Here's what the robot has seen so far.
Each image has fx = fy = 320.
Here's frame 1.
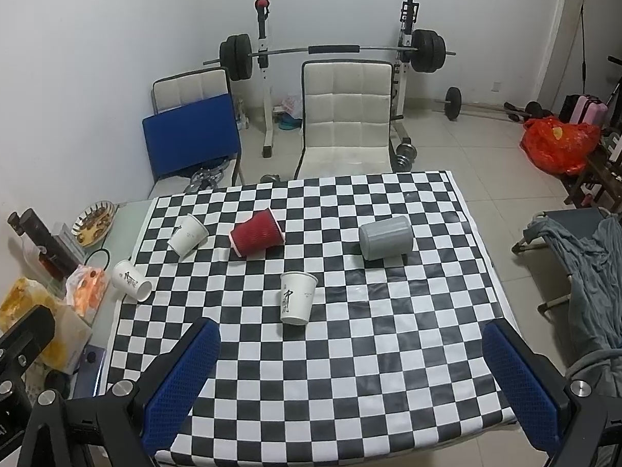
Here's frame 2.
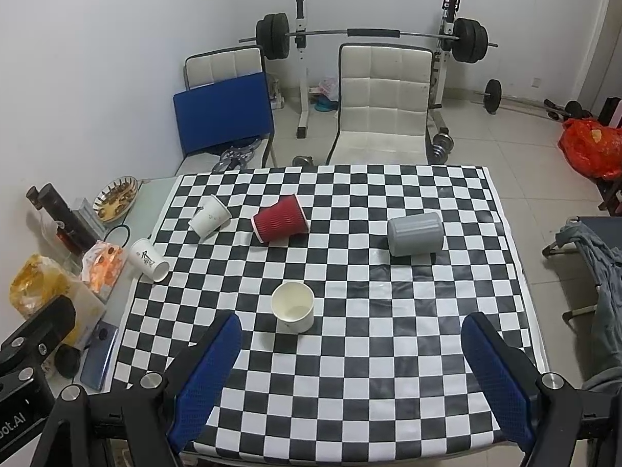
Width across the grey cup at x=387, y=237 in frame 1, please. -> 8.1 cm
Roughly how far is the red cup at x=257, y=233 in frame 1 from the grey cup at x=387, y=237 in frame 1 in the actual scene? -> 28.1 cm
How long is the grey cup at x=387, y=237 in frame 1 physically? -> 11.8 cm
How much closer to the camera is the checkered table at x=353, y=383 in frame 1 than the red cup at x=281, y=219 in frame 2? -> 12.2 cm
